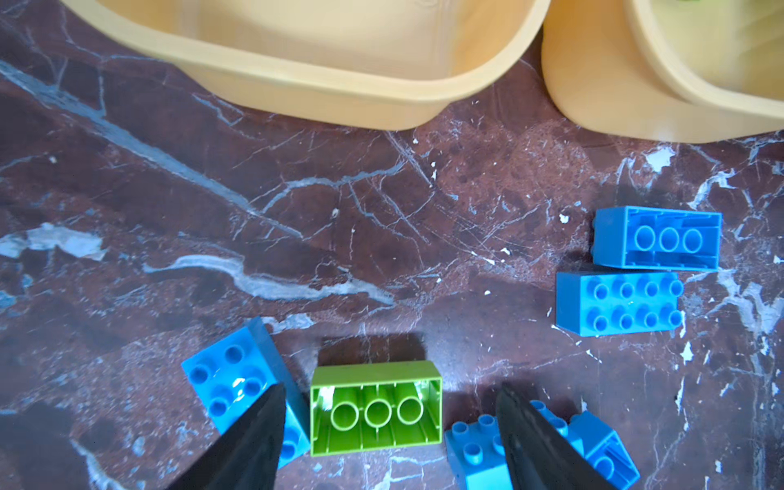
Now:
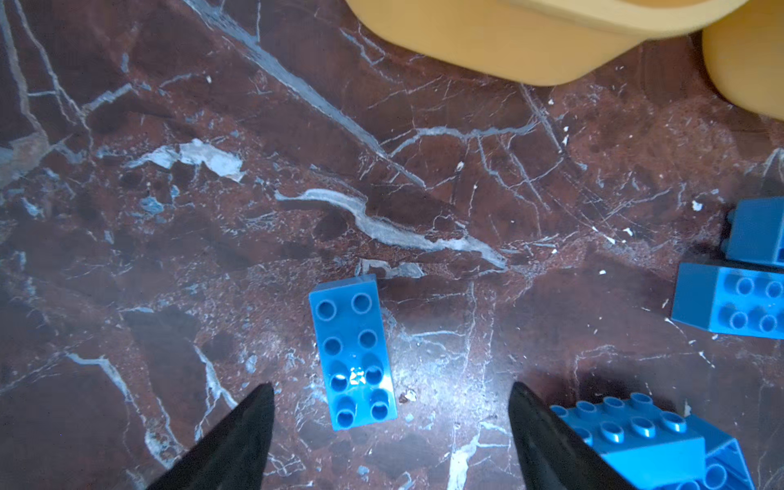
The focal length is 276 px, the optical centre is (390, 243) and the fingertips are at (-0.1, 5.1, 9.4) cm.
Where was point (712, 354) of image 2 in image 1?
[598, 350]
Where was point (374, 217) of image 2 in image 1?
[254, 275]
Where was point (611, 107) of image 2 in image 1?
[472, 139]
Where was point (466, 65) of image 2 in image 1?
[321, 120]
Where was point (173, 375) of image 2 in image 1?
[48, 475]
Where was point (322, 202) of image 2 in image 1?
[196, 268]
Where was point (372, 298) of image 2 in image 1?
[244, 347]
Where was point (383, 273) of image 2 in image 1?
[270, 329]
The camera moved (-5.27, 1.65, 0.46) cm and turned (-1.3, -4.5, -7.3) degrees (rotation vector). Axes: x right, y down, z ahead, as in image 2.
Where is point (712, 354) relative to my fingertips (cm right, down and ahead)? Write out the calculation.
Match in image 1: (598, 350)
Lens distortion: small
Without the rotation = (598, 350) rotated by (1.3, 4.5, 7.3) degrees = (616, 378)
Parallax in x = 616 - 712 = -96 px
Pixels from centre = 616 - 390 = 226 px
Depth = (focal length * move right - pixels from centre * move ahead) / parallax = (276 * (-5.27) - 226 * 0.46) / (-96) = (-1454.52 - 103.96) / (-96) = -1558.48 / (-96) = 16.2 cm
Right of the camera ~ 19.0 cm
Down from the camera ~ 6.1 cm
Offset = (right, down, depth) - fingertips = (19.0, 6.1, 16.2) - (-0.1, 5.1, 9.4) = (19.1, 1.0, 6.8) cm
Would closing now pinch that exact spot? no
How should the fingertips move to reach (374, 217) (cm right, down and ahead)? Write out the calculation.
Match in image 1: (254, 275)
Lens distortion: small
Without the rotation = (254, 275) rotated by (1.3, 4.5, 7.3) degrees = (278, 252)
Parallax in x = 278 - 374 = -96 px
Pixels from centre = 278 - 390 = -112 px
Depth = (focal length * move right - pixels from centre * move ahead) / parallax = (276 * (-5.27) - (-112) * 0.46) / (-96) = (-1454.52 - (-51.52)) / (-96) = -1403 / (-96) = 14.6 cm
Right of the camera = (x - centre x) * depth / focal length = (374 - 390) * 14.6 / 276 = -0.8 cm
Down from the camera = (y - centre y) * depth / focal length = (217 - 243) * 14.6 / 276 = -1.4 cm
Offset = (right, down, depth) - fingertips = (-0.8, -1.4, 14.6) - (-0.1, 5.1, 9.4) = (-0.7, -6.5, 5.2) cm
Would closing now pinch that exact spot? no
